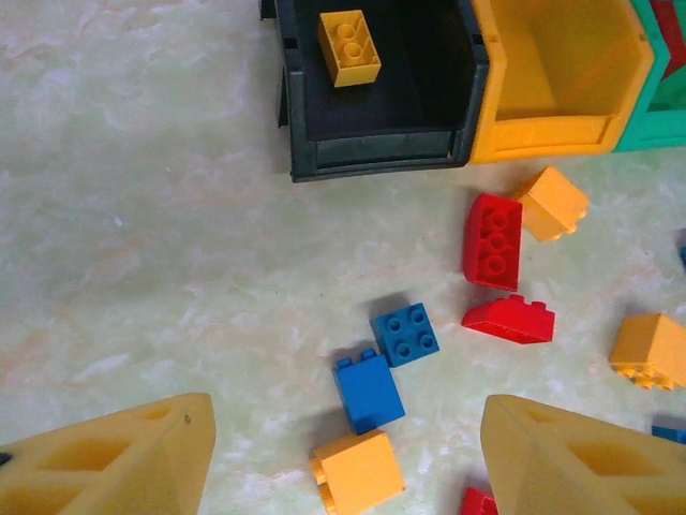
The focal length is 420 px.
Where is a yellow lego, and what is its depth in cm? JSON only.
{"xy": [356, 469], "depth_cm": 22.2}
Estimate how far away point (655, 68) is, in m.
0.28
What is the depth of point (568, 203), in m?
0.29
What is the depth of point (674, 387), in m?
0.31
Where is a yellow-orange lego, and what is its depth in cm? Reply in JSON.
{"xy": [649, 353], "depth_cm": 27.4}
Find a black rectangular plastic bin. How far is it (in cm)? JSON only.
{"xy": [403, 133], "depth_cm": 26.2}
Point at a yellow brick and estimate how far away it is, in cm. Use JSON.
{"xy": [555, 204], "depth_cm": 28.8}
